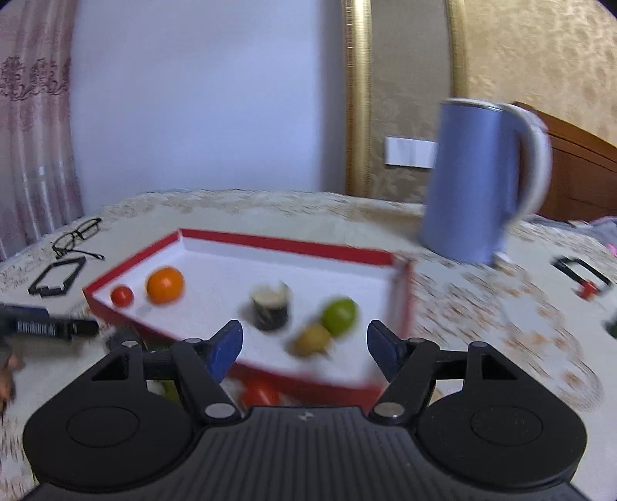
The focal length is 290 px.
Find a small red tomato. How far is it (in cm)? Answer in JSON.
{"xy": [122, 296], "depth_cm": 26.6}
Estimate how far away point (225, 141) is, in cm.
95.4
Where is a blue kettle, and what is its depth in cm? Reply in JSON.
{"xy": [478, 181], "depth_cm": 32.6}
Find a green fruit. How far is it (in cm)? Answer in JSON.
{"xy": [339, 316], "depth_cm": 23.1}
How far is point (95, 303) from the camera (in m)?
0.24
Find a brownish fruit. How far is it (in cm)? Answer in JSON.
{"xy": [311, 339], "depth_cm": 21.2}
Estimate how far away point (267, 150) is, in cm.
96.2
